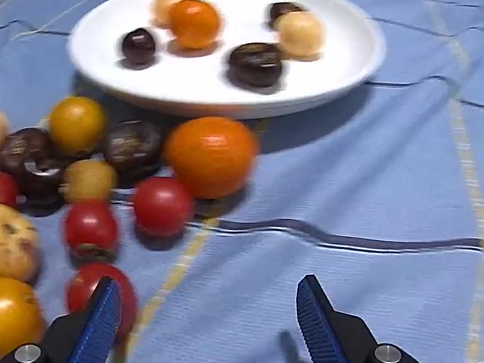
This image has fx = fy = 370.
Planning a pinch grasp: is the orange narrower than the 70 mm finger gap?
yes

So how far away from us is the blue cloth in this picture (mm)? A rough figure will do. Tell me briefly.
It's about 200 mm away.

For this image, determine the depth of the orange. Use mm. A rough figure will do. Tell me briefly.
173 mm, roughly.

